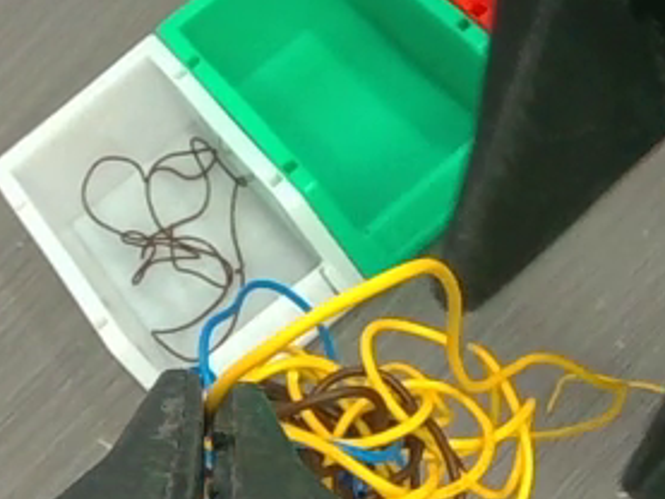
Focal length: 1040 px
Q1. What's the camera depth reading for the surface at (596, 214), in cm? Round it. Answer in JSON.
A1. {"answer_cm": 56}

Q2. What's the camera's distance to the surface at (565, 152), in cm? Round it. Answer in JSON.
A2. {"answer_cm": 22}

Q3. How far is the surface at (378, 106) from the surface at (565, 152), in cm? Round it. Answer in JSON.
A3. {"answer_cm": 39}

